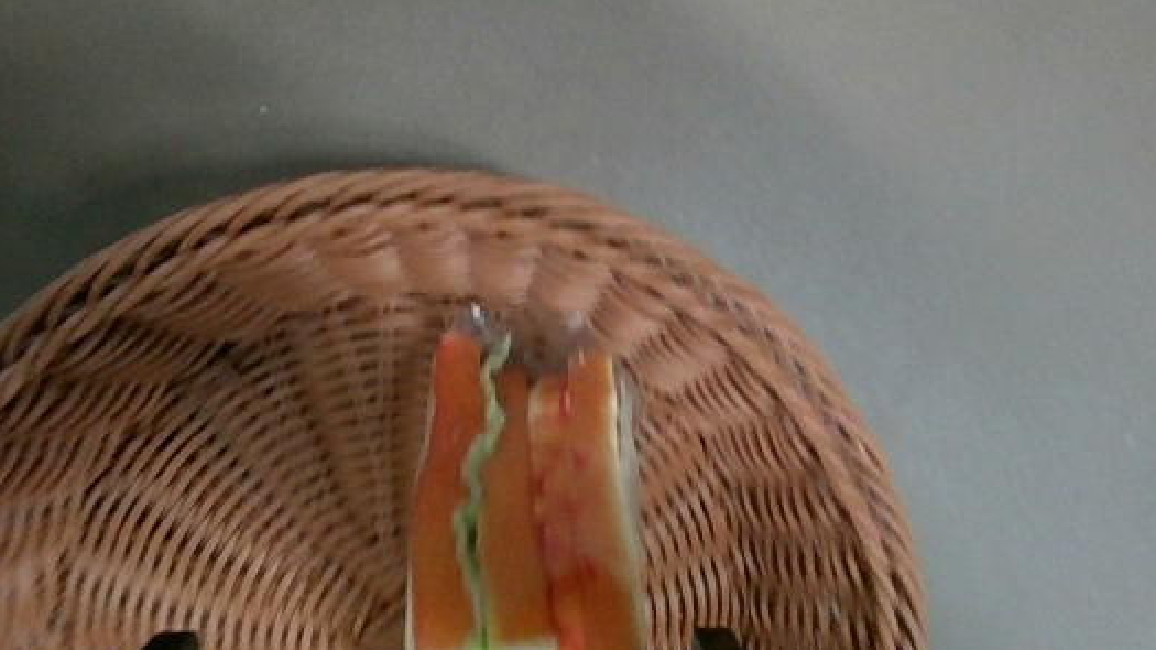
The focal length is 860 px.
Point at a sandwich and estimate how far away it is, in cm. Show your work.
Pixel: (522, 582)
Endpoints: (408, 565), (641, 565)
Apparent size = 641 - 408 = 233 px
True size ≈ 5.5 cm
Depth = focal length * true size / apparent size = 860 * 5.5 / 233 = 20.3 cm
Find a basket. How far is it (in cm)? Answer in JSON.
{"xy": [186, 492], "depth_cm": 24.8}
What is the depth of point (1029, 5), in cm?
29.1
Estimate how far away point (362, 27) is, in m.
0.258
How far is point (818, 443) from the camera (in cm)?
24.4
